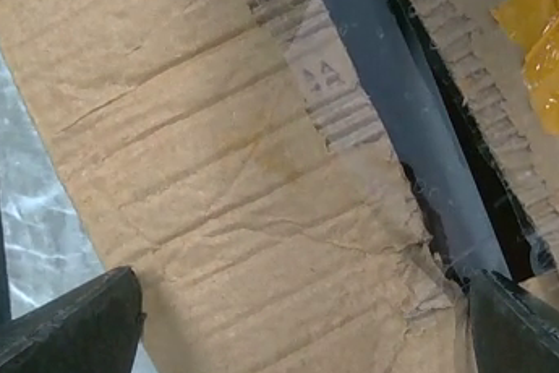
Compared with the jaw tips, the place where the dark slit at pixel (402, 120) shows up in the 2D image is higher.
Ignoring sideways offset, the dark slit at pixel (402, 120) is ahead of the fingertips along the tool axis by 0.024 metres.
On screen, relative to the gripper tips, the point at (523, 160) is higher.
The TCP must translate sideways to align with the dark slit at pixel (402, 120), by 0.022 metres to the right.
